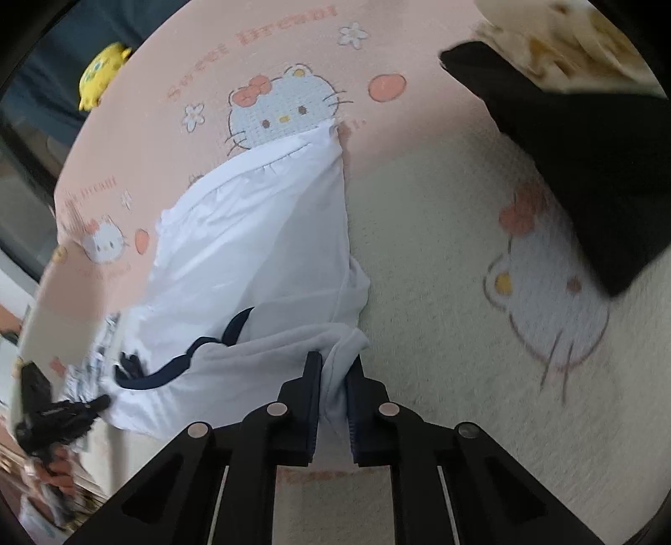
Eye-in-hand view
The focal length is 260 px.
what is distance between the point at (388, 232) and the point at (293, 93)
Give it in centimetres. No need to be exact. Just the number.
Answer: 28
In this picture, how far from the camera is the point at (269, 156)? Give it in centimetres. No need to be exact. Just the number.
Answer: 31
depth from camera for the point at (293, 93)
Give it in centimetres. No need to be exact. Just the number.
Answer: 30
Guess how far the point at (272, 240) is from the lens. Give it in centimetres. No need to be exact. Just the number.
Answer: 24
Guess how far the point at (211, 268) is from the lens. Give it in centimetres. No need to be exact. Just the number.
Answer: 28
